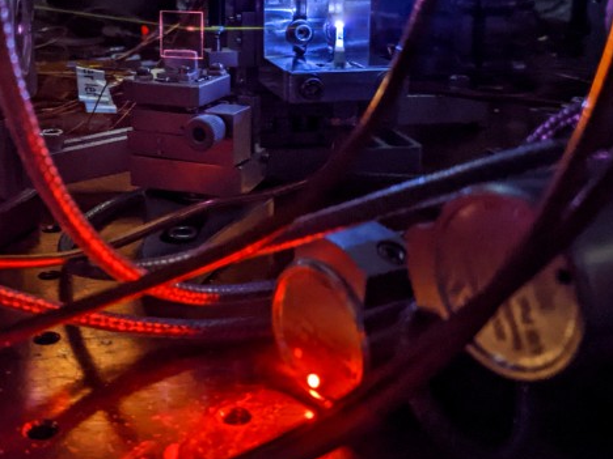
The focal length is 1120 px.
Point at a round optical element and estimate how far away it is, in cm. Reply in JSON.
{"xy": [320, 330], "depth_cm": 19.5}
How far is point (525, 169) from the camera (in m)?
0.176
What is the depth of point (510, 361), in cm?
17.3
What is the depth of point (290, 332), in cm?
20.3
